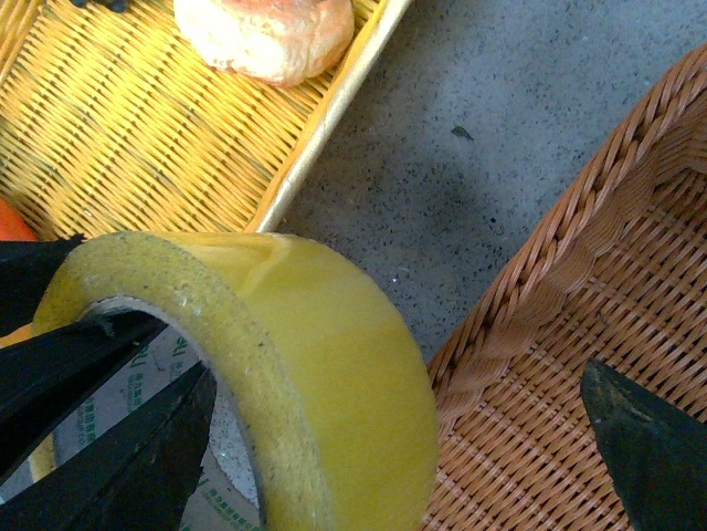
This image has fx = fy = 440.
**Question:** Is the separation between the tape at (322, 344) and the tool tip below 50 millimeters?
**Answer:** Yes.

